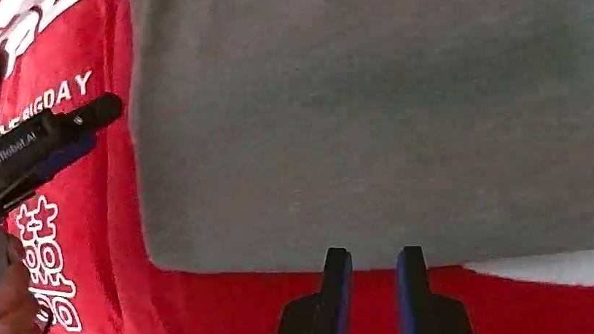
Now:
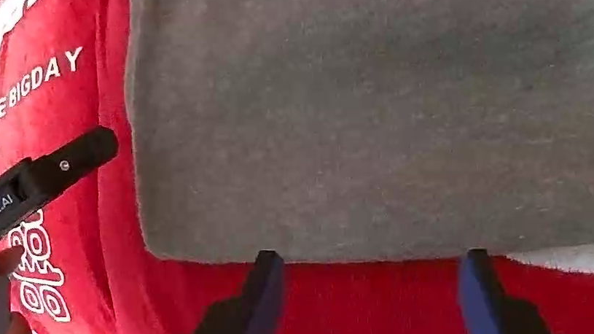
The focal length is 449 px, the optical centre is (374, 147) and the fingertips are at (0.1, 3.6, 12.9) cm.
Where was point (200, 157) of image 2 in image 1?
[195, 178]
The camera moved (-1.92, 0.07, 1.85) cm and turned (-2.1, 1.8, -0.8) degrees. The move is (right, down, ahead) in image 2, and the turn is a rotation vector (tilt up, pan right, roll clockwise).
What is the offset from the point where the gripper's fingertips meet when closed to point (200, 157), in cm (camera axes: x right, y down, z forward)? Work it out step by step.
Match in image 1: (195, 178)
Lens distortion: small
Without the rotation = (195, 178) rotated by (2.1, -1.8, 0.8) degrees = (178, 159)
Shift in x = 178 - 200 = -22 px
Pixels from centre = 178 - 374 = -196 px
Depth = (focal length × move right - pixels from centre × move ahead) / shift = (449 × (-1.92) - (-196) × 1.85) / (-22) = (-862.08 - (-362.6)) / (-22) = -499.48 / (-22) = 22.7 cm
Right of the camera ≈ -9.3 cm
Down from the camera ≈ 0.6 cm
From the fingertips = (right, down, depth) - fingertips = (-9.3, 0.6, 22.7) - (0.1, 3.6, 12.9) = (-9.4, -3.0, 9.8) cm
If I closed now, would that point be between the fingertips? no
